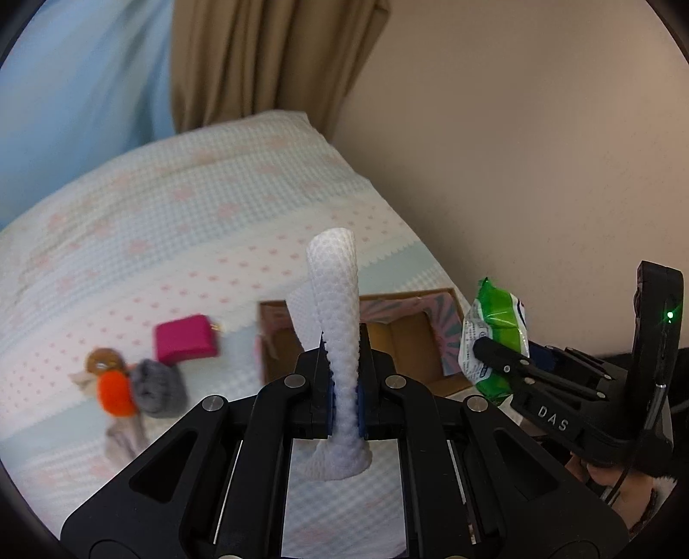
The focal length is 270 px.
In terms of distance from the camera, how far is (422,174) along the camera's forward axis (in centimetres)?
66.1

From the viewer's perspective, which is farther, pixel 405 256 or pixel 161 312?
pixel 405 256

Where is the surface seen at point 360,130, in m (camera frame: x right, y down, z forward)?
(0.055, -0.450, 0.775)

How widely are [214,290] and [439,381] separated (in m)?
0.42

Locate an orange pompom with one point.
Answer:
(114, 394)

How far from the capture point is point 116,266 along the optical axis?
14.17 inches

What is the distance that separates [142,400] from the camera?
263mm

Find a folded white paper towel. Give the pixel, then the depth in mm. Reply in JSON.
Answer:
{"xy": [336, 310], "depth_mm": 103}

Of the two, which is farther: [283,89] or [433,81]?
[283,89]

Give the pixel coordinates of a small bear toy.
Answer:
(101, 363)

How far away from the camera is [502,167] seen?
0.49 m

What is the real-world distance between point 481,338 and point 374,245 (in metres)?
0.40

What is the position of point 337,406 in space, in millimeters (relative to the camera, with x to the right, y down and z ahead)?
(-2, 46, 81)

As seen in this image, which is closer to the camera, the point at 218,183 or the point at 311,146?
the point at 218,183

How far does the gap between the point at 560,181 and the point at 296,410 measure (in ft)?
2.01

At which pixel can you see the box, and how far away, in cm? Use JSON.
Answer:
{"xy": [401, 340], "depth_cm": 46.0}

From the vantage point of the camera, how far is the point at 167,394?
0.934 feet

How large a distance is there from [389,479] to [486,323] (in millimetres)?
337

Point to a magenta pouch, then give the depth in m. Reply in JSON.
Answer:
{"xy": [184, 340], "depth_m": 0.337}

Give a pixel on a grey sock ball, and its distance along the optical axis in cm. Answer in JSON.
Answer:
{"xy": [157, 387], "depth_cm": 28.0}

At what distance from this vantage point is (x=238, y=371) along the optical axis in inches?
13.83

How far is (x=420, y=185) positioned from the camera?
0.68 m

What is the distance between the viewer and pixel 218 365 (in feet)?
1.15
